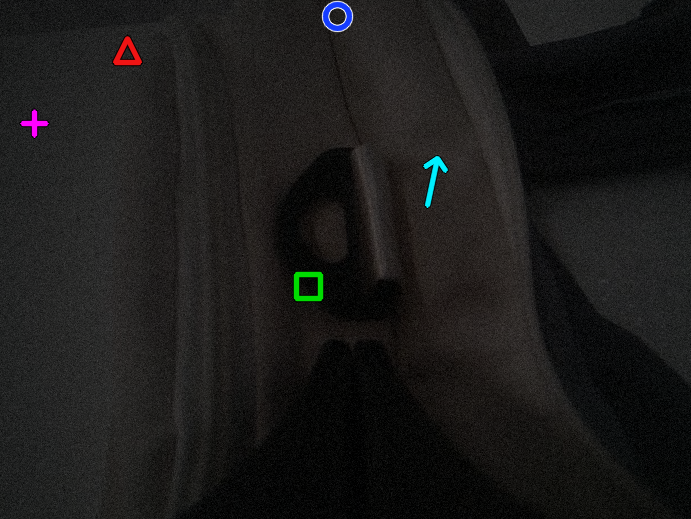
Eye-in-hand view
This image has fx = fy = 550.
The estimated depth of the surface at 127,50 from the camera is 60.1 centimeters.
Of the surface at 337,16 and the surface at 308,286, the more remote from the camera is the surface at 337,16.
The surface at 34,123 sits 49.1 centimeters from the camera.
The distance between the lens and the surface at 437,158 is 16.8 centimeters.
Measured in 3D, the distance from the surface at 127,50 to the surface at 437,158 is 54.6 centimeters.
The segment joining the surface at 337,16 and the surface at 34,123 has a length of 39.2 centimeters.
